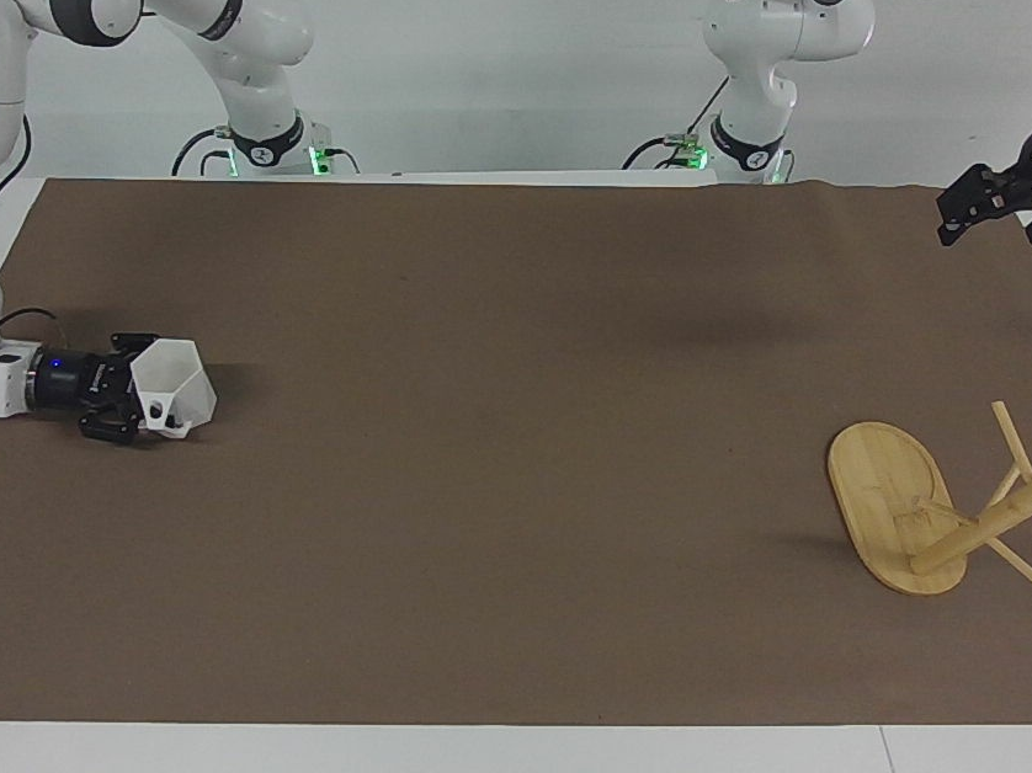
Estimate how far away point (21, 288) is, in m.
1.099
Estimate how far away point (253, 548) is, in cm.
88.6
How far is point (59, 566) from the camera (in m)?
0.869
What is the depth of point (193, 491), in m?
0.924
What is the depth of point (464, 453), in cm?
96.2
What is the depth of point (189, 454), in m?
0.951
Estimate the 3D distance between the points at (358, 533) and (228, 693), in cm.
21.1
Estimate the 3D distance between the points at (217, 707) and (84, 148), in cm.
161.5
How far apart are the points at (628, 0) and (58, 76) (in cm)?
131.4
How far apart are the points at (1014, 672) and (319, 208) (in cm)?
109.0
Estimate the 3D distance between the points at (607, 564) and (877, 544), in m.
0.317
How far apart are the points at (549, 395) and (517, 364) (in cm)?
6.3
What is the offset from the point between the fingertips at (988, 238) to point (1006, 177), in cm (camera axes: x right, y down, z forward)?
-4.0, -4.3, -8.8
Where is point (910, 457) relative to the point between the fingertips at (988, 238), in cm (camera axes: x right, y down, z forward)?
2.6, 25.4, 19.3
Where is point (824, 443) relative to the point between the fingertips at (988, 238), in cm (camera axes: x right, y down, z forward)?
-7.6, 23.9, 20.9
